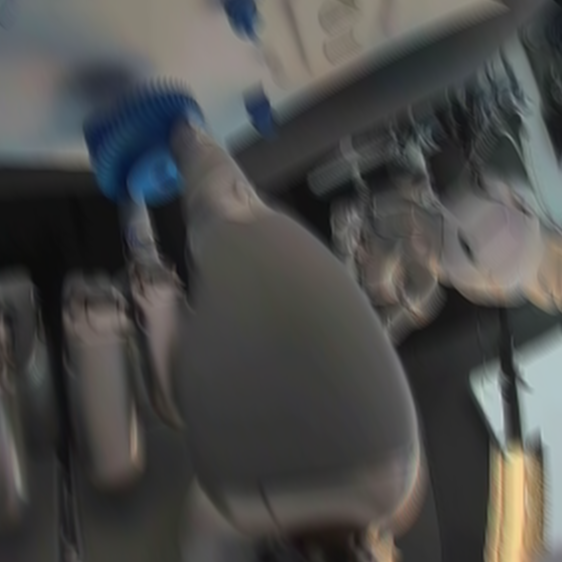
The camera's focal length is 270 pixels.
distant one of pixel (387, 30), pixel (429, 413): pixel (429, 413)
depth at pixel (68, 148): 0.124 m
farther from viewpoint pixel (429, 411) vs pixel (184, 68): pixel (429, 411)
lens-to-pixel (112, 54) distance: 0.086 m
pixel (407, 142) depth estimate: 1.344 m
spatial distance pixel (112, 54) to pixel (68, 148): 0.073 m
